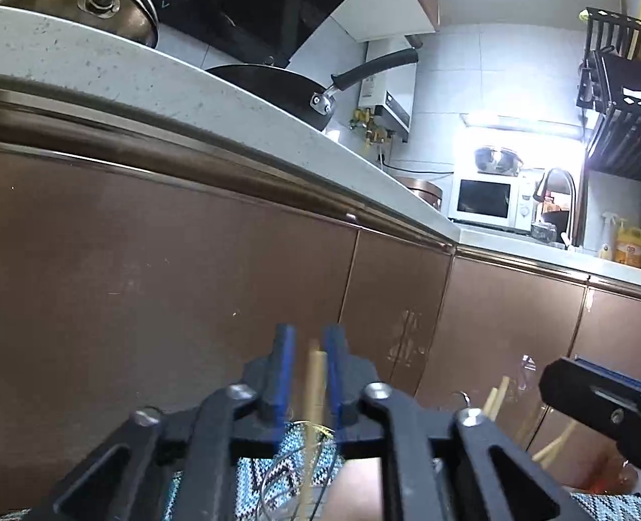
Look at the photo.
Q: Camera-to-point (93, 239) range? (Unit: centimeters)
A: 15.4
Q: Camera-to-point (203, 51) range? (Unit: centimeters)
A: 67.8
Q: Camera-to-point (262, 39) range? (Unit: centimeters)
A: 72.3
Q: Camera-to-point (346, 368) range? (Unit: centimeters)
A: 9.2
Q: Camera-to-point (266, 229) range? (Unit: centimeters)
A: 27.2
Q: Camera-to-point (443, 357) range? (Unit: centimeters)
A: 87.9
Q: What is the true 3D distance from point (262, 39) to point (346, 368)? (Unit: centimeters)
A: 94.7
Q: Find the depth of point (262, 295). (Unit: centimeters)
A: 28.6
